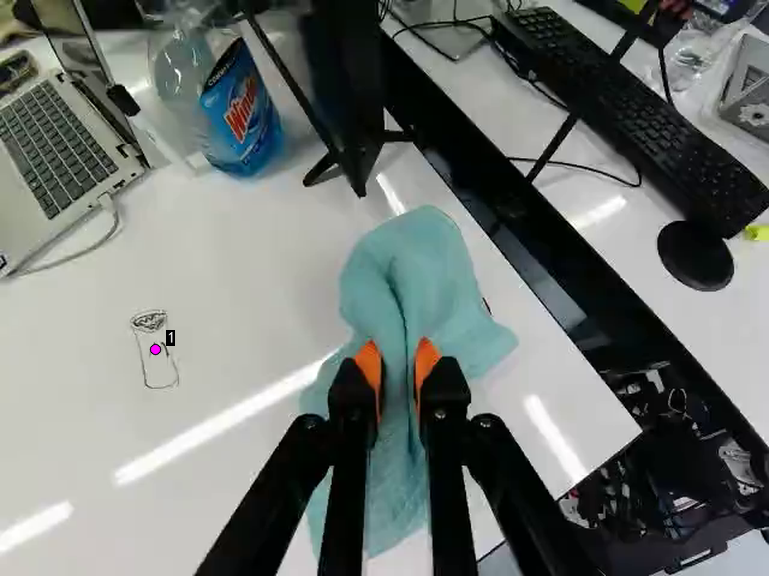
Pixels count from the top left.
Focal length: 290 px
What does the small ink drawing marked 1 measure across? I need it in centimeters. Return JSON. {"answer_cm": 3.3}
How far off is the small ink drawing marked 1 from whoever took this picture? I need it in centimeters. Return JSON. {"answer_cm": 29.9}
